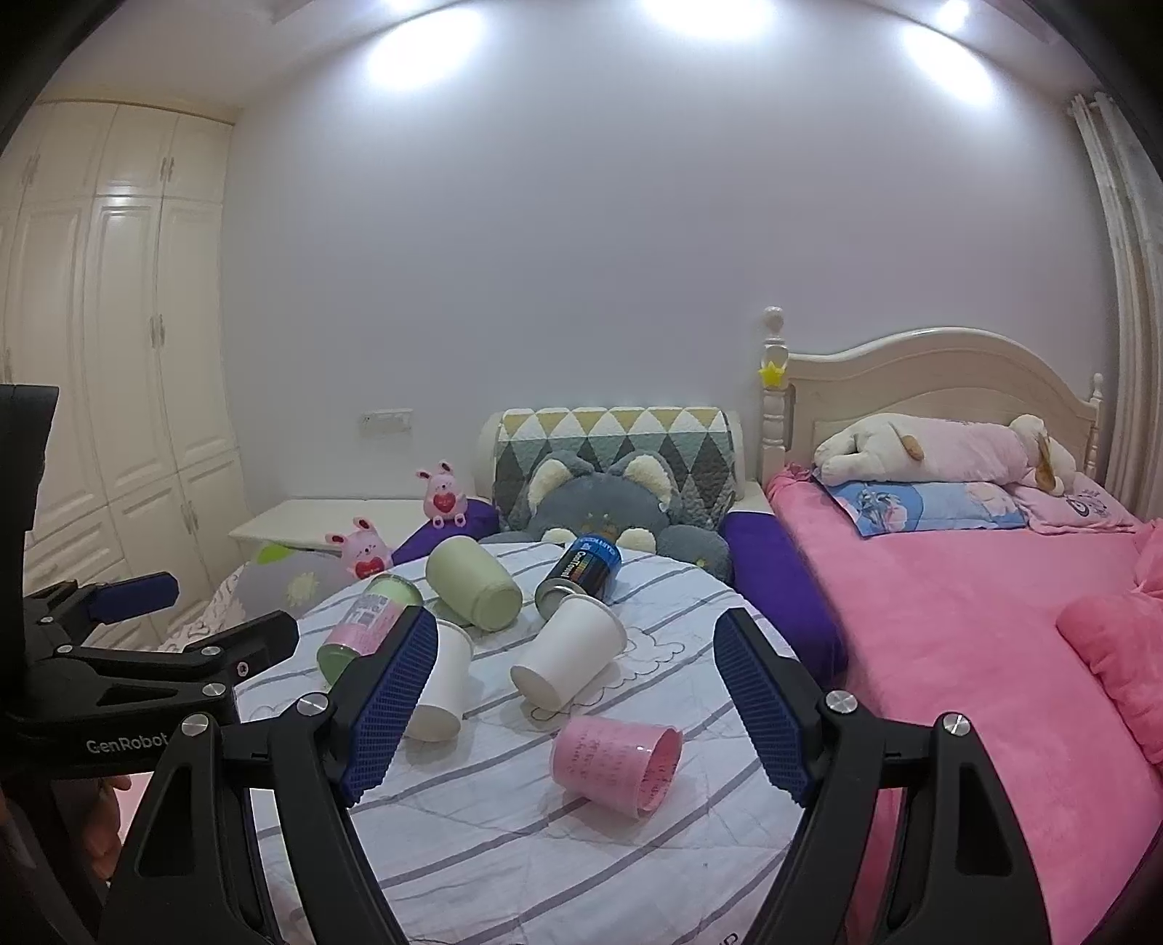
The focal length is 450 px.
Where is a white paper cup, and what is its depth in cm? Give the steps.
Location: (583, 634)
Endpoints: (543, 628), (592, 678)
Apparent size = √((592 - 543)² + (678 - 628)²) = 70 px
Actual size ≈ 5.6 cm
Depth = focal length · actual size / apparent size = 450 · 5.6 / 70 = 36.0 cm
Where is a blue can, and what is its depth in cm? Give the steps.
Location: (591, 563)
Endpoints: (557, 563), (601, 599)
Apparent size = √((601 - 557)² + (599 - 563)²) = 57 px
Actual size ≈ 5.7 cm
Depth = focal length · actual size / apparent size = 450 · 5.7 / 57 = 45.0 cm
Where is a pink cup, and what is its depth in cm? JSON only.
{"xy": [624, 765], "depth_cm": 22.4}
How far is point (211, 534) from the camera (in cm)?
150.6
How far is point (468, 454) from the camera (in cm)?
144.5
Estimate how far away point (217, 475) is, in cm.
154.1
